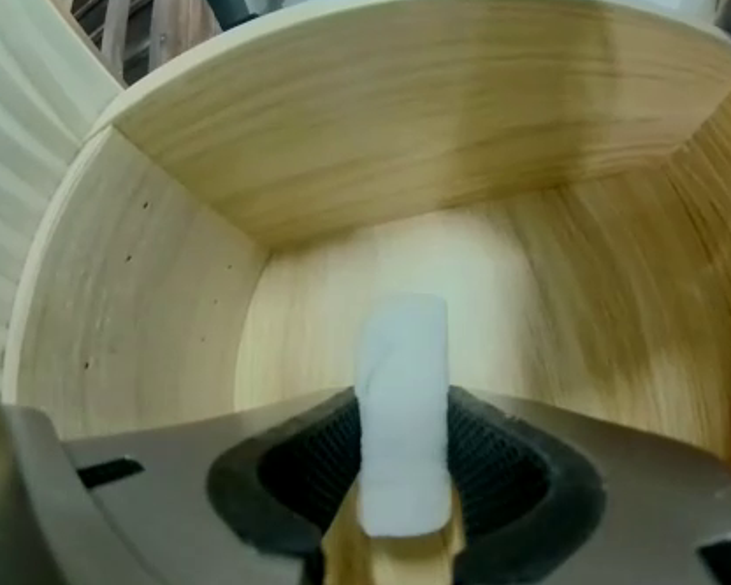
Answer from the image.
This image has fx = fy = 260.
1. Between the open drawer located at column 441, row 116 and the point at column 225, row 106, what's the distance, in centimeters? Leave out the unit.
6.9
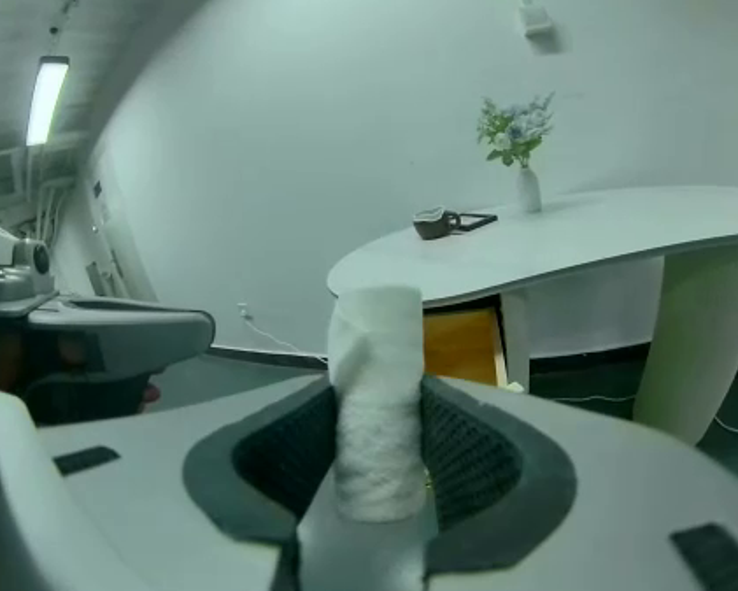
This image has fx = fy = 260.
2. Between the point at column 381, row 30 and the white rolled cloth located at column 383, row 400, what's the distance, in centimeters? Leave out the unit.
110.7
